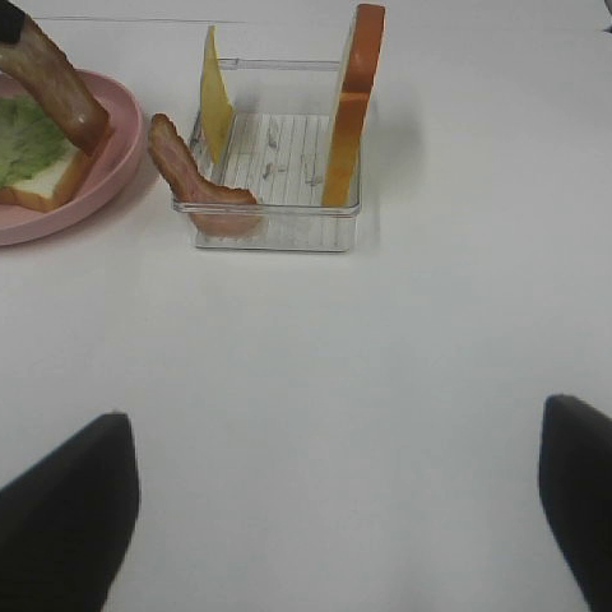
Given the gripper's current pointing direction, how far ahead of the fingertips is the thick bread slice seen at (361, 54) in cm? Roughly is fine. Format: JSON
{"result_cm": 35}
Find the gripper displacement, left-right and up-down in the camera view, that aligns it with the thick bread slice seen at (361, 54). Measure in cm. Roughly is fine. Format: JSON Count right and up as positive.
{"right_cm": 3, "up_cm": 6}
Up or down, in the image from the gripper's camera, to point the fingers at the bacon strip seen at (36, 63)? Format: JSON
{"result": "up"}
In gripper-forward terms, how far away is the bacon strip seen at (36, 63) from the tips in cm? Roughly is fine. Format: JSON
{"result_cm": 37}
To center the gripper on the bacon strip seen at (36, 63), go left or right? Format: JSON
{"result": "left"}
